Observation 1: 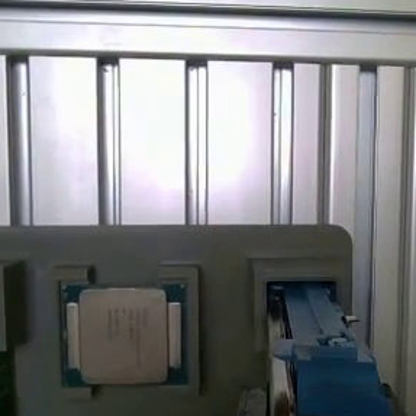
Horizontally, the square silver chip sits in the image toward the left.
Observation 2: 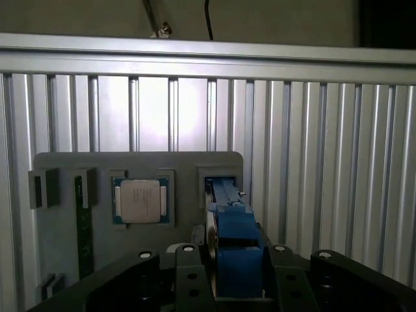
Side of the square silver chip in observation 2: left.
